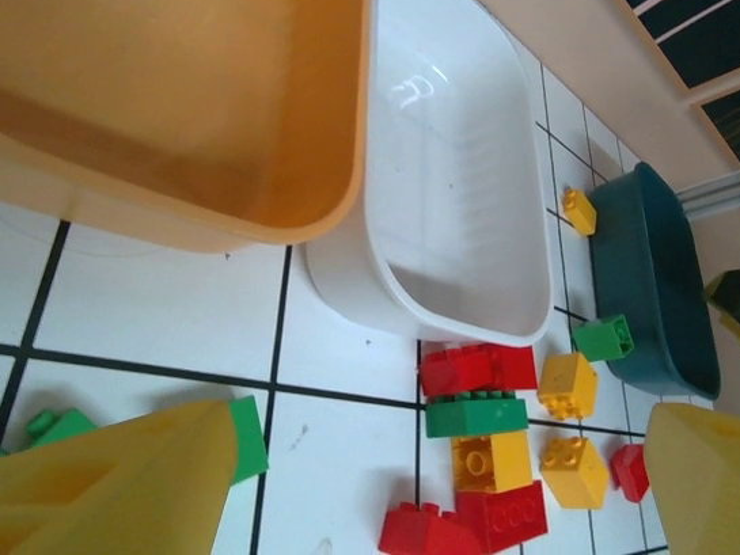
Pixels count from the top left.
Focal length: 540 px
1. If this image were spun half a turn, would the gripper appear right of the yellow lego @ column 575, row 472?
yes
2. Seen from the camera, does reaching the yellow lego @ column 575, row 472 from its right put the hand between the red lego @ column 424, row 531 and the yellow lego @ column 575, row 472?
no
